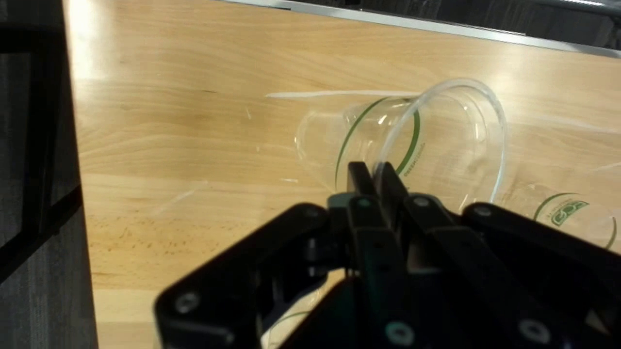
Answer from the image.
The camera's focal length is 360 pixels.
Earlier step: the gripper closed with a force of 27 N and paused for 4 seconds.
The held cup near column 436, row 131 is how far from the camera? 0.356 m
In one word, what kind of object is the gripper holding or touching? Cup
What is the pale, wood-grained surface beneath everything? A tabletop
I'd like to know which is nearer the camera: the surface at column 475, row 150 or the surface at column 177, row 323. the surface at column 177, row 323
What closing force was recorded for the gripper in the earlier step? 27 N
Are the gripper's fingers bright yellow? No, they are black
